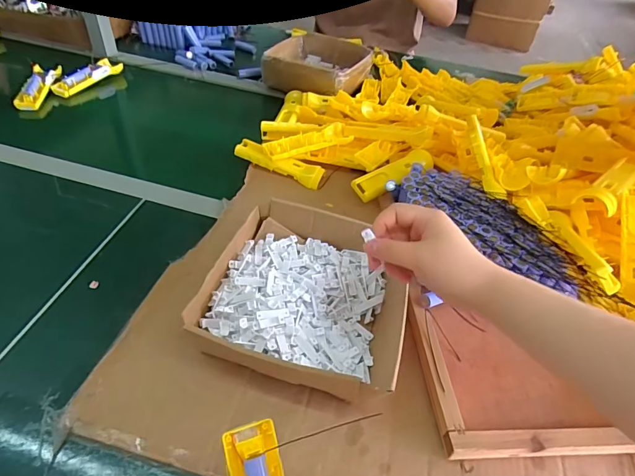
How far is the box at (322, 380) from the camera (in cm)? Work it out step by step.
Opposite edges: (181, 312), (397, 379)
Real size: about 28.4 cm
Size in the image = sqrt((397 - 181)^2 + (379 - 312)^2) = 226 px
Focal length: about 400 px
Distance from the camera = focal length * real size / size in the image = 400 * 28.4 / 226 = 50.3 cm
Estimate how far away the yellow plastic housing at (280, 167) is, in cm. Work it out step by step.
Opposite edges: (237, 144), (320, 181)
Real size: about 16.1 cm
Size in the image = sqrt((320 - 237)^2 + (181 - 144)^2) = 91 px
Distance from the camera = focal length * real size / size in the image = 400 * 16.1 / 91 = 70.8 cm
